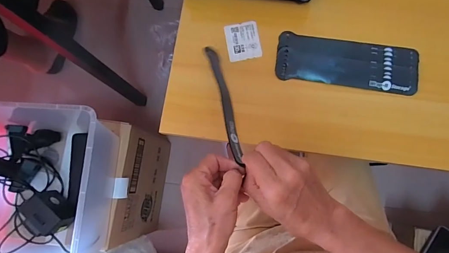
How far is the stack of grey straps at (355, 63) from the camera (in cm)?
40.9
